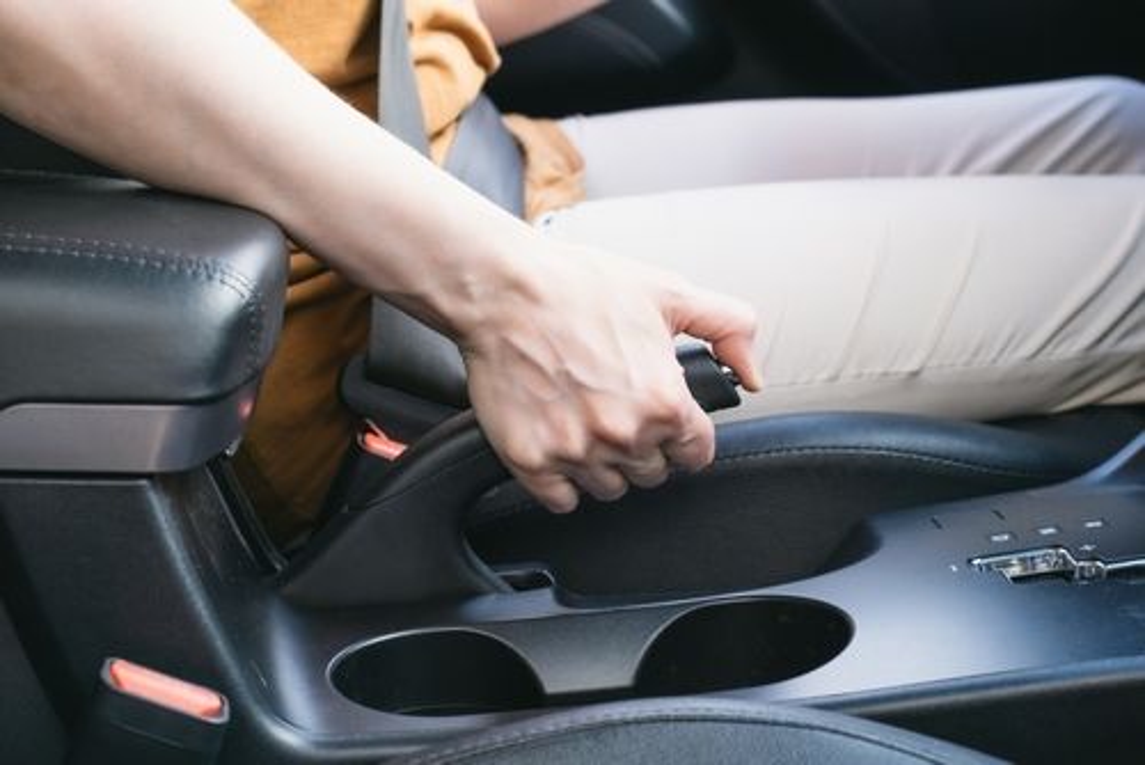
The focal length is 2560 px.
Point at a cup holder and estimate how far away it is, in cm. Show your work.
Position in the image: (743, 647)
Edges: (640, 667), (850, 624)
Apparent size = √((850 - 640)² + (667 - 624)²) = 214 px
Actual size ≈ 9.1 cm
Depth = focal length × actual size / apparent size = 2560 × 9.1 / 214 = 108.9 cm
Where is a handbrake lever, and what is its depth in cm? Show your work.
Position in the image: (436, 514)
Edges: (289, 596), (715, 363)
Apparent size = √((715 - 289)² + (596 - 363)²) = 486 px
Actual size ≈ 20.3 cm
Depth = focal length × actual size / apparent size = 2560 × 20.3 / 486 = 106.9 cm
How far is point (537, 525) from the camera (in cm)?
113.5
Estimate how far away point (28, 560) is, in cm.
97.2
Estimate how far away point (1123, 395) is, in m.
1.228
